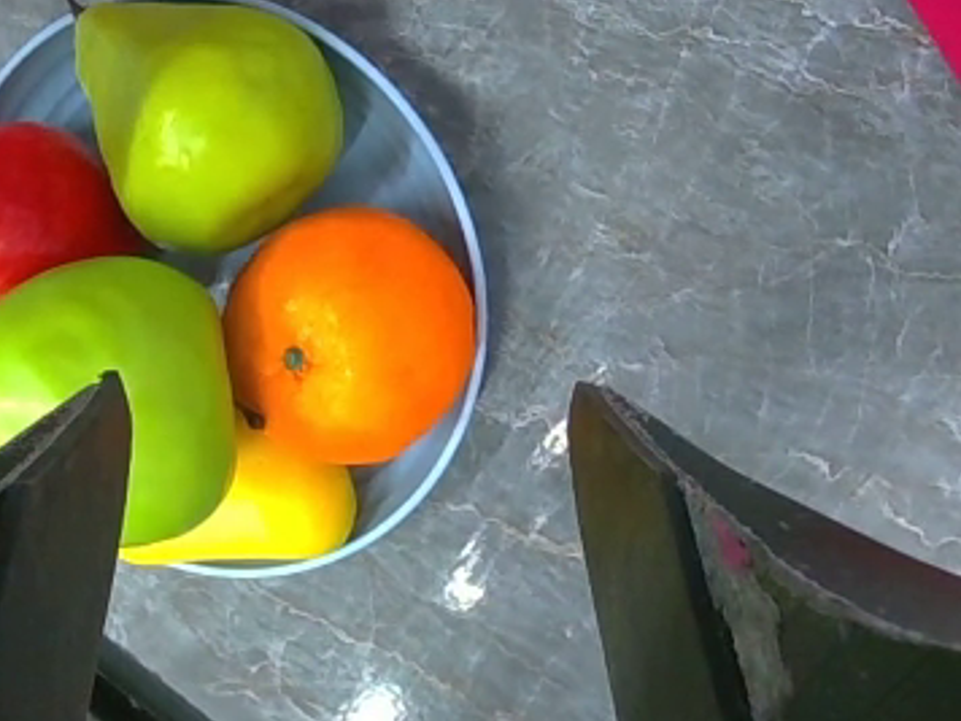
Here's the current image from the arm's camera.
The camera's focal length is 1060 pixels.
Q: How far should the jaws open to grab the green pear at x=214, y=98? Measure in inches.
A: around 2.8 in
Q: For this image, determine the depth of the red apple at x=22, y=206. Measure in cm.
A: around 31.4 cm
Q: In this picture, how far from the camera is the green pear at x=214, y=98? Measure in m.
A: around 0.287 m
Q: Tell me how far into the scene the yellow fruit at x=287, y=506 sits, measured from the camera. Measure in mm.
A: around 327 mm
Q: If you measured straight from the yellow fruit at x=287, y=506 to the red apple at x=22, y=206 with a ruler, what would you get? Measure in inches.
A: around 4.8 in
